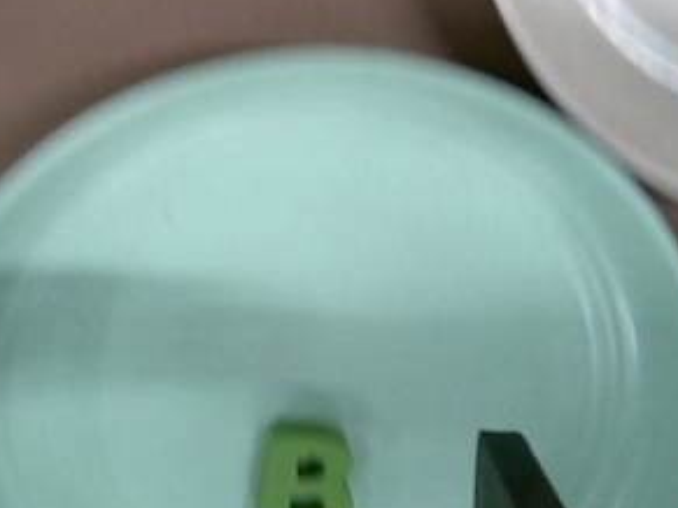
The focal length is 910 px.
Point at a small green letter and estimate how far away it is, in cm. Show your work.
Pixel: (304, 499)
Edge pixels: (259, 480), (345, 480)
Apparent size = 345 − 259 = 86 px
True size ≈ 2.2 cm
Distance from the camera = focal length × true size ÷ apparent size = 910 × 2.2 ÷ 86 = 23.3 cm
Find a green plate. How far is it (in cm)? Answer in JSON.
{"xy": [362, 248], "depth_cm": 22.6}
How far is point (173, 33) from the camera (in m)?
0.215
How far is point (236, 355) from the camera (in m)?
0.231
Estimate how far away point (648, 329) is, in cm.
22.3
